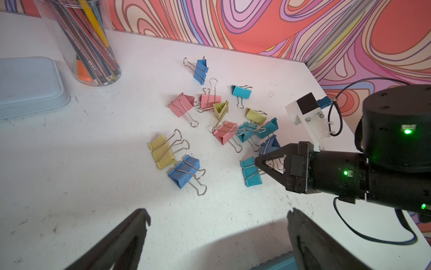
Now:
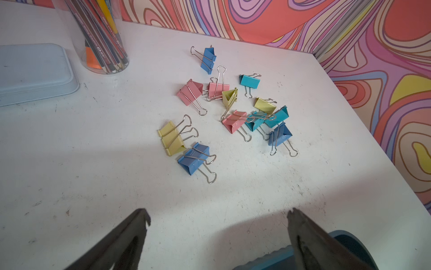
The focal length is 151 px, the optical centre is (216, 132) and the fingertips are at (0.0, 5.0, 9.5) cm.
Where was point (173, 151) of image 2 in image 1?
[164, 164]
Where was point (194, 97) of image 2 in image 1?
[185, 110]
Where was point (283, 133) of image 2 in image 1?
[272, 146]
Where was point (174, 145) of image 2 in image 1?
[164, 158]
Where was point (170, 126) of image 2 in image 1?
[161, 139]
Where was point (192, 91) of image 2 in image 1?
[184, 104]
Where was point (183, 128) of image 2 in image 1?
[173, 142]
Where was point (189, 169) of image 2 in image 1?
[179, 182]
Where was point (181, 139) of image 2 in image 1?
[172, 152]
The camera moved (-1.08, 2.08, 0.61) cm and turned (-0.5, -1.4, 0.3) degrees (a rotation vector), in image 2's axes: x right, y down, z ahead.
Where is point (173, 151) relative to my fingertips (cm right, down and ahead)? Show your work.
Match in image 1: (164, 164)
Lens distortion: small, but non-square pixels can throw off triangulation
Estimated depth ~ 26.2 cm
Right of the camera ~ -7.4 cm
Down from the camera ~ 3.1 cm
Offset = (right, down, depth) - fingertips = (-7.4, 3.1, 26.2) - (0.0, 5.0, 9.5) = (-7.4, -1.9, 16.7) cm
Would closing now pinch that exact spot? no
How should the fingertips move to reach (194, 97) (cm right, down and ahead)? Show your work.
Match in image 1: (185, 110)
Lens distortion: small, but non-square pixels can throw off triangulation
Estimated depth ~ 30.6 cm
Right of the camera ~ -4.4 cm
Down from the camera ~ -6.6 cm
Offset = (right, down, depth) - fingertips = (-4.4, -6.6, 30.6) - (0.0, 5.0, 9.5) = (-4.4, -11.6, 21.1) cm
Would closing now pinch that exact spot? no
